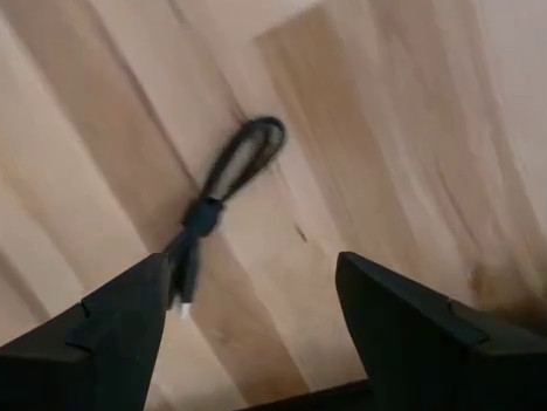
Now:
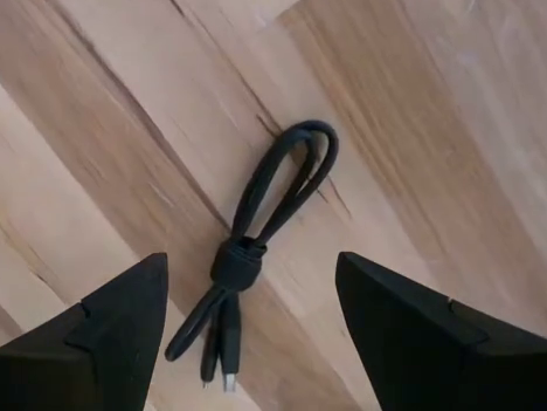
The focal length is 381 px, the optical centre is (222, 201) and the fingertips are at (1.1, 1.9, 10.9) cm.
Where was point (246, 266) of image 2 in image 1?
[208, 219]
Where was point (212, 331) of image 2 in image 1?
[176, 268]
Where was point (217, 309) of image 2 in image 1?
[183, 250]
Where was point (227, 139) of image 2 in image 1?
[204, 122]
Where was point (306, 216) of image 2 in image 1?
[258, 186]
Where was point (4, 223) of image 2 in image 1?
[8, 167]
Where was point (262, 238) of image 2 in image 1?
[224, 200]
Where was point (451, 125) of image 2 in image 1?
[364, 131]
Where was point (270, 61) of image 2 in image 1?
[244, 69]
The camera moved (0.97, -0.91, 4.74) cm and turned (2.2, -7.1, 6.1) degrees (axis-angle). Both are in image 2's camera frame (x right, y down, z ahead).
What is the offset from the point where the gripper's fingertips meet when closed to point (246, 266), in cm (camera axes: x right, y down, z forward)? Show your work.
Same point in image 1: (208, 219)
Lens distortion: small
Corrected for the turn = (208, 219) rotated by (-2.2, 7.1, -6.1) degrees = (258, 233)
Disparity in y = 233 - 266 = -33 px
Pixels from centre = 233 - 201 = 32 px
Depth = (focal length * move down - pixels from centre * move ahead) / disparity = (381 * (-0.91) - 32 * 4.74) / (-33) = (-346.71 - 151.68) / (-33) = -498.39 / (-33) = 15.1 cm
Right of the camera = (x - centre x) * depth / focal length = (246 - 222) * 15.1 / 381 = 1.0 cm
Down from the camera = (y - centre y) * depth / focal length = (266 - 201) * 15.1 / 381 = 2.6 cm
Offset = (right, down, depth) - fingertips = (1.0, 2.6, 15.1) - (1.1, 1.9, 10.9) = (-0.1, 0.7, 4.2) cm
Between the fingers? no
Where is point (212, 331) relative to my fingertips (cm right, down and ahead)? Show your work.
Same point in image 1: (176, 268)
Lens distortion: small
Corrected for the turn = (176, 268) rotated by (-2.2, 7.1, -6.1) degrees = (231, 285)
Disparity in y = 285 - 331 = -46 px
Pixels from centre = 285 - 201 = 84 px
Depth = (focal length * move down - pixels from centre * move ahead) / disparity = (381 * (-0.91) - 84 * 4.74) / (-46) = (-346.71 - 398.16) / (-46) = -744.87 / (-46) = 16.2 cm
Right of the camera = (x - centre x) * depth / focal length = (212 - 222) * 16.2 / 381 = -0.4 cm
Down from the camera = (y - centre y) * depth / focal length = (331 - 201) * 16.2 / 381 = 5.5 cm
Offset = (right, down, depth) - fingertips = (-0.4, 5.5, 16.2) - (1.1, 1.9, 10.9) = (-1.5, 3.6, 5.3) cm
Between the fingers? no
